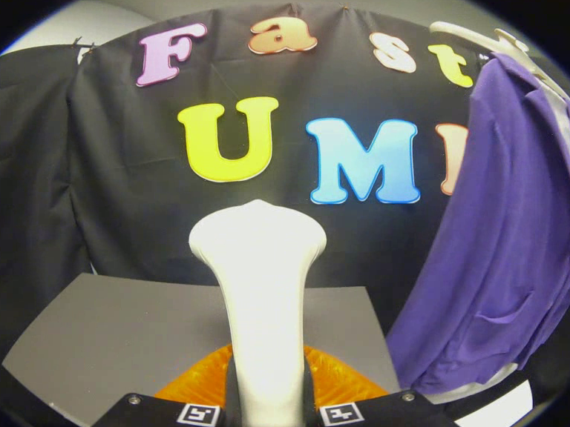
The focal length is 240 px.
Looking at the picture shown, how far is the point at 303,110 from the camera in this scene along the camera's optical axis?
2.266 ft

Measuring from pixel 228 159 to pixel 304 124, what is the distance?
264 millimetres

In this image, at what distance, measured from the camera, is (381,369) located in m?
0.196

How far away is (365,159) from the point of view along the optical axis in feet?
2.364

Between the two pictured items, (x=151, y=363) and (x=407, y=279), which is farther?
(x=407, y=279)

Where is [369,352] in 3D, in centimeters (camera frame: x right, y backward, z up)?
(10.2, -22.3, -17.8)

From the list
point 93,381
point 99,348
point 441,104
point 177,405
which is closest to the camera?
point 177,405

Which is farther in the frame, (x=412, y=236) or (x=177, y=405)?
(x=412, y=236)

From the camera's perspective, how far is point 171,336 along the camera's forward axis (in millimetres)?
239

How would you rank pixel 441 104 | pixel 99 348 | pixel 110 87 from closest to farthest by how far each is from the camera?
pixel 99 348 < pixel 110 87 < pixel 441 104

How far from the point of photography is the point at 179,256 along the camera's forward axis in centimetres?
77.3

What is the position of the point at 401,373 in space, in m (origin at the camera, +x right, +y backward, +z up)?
(0.197, -0.275, -0.286)

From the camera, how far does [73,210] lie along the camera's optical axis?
0.635 metres

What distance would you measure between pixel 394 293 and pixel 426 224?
1.093 ft

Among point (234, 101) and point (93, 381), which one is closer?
point (93, 381)

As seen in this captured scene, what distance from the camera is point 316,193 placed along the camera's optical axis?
2.480 feet

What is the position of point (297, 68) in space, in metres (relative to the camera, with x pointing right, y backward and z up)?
(0.051, -0.654, 0.543)

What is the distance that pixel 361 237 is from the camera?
78.7 cm

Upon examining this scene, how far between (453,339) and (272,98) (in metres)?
0.796

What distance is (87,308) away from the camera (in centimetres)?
26.7

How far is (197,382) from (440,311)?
0.963ft

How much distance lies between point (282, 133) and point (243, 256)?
0.657m

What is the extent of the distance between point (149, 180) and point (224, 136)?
0.941 ft
